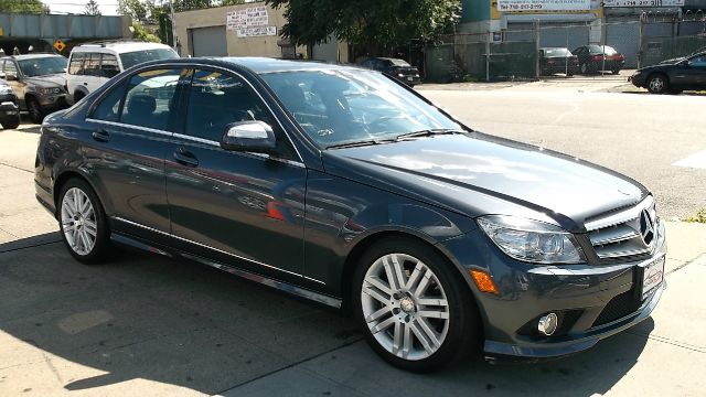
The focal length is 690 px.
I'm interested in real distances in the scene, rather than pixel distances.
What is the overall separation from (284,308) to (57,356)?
1.43 m

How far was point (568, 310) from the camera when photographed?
3322mm

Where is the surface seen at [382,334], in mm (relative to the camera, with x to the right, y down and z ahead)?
(159, 741, 3770)

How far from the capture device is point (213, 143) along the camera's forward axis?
14.8ft

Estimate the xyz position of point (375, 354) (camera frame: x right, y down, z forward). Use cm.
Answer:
(13, 88, 389)

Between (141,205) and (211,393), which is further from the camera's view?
(141,205)

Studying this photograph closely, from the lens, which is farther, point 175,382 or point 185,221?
point 185,221

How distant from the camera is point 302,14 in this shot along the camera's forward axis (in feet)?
124

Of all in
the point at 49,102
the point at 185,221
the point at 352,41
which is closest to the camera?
the point at 185,221

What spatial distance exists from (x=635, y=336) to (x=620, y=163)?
6189 mm

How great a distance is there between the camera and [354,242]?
3.72m

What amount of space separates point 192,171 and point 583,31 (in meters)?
39.8

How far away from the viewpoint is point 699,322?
4.33 meters

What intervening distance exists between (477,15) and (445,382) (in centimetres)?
3982

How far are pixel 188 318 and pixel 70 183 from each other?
1.88 metres

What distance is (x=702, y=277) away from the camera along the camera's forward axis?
16.8ft

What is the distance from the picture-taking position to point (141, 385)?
361 cm

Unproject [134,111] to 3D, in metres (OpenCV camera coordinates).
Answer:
(-1.65, -0.65, 5.23)

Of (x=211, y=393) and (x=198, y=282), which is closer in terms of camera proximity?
(x=211, y=393)

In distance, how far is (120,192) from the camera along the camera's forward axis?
5129 millimetres

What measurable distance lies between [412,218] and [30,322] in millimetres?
2660

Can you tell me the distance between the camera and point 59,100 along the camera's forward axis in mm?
17391

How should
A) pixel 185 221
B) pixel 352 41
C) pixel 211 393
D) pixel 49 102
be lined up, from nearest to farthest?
pixel 211 393 < pixel 185 221 < pixel 49 102 < pixel 352 41
